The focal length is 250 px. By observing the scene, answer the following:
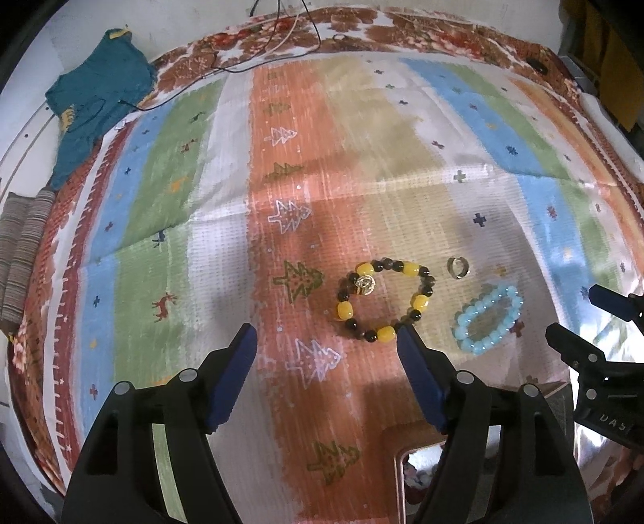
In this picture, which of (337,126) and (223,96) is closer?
(337,126)

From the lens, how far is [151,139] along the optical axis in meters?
0.322

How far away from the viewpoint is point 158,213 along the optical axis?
0.247 meters

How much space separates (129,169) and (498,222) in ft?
1.759

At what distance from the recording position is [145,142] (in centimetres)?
32.2

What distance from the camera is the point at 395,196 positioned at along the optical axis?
23.6cm

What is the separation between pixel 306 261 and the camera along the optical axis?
0.704 ft

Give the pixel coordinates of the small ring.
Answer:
(458, 267)

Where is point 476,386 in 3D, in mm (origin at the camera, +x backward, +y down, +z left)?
(-66, 41, -51)

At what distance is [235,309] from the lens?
0.646 feet

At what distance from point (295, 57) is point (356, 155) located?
14.65 inches

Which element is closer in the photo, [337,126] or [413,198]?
[413,198]

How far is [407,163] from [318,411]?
0.259m

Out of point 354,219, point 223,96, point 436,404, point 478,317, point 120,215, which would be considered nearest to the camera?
point 436,404

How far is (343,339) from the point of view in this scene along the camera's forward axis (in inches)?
7.34

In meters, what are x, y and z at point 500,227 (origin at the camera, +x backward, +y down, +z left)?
(-0.214, -0.040, -0.185)

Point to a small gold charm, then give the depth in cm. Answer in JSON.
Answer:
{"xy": [364, 284], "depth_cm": 20.3}

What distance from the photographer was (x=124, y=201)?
0.267 meters
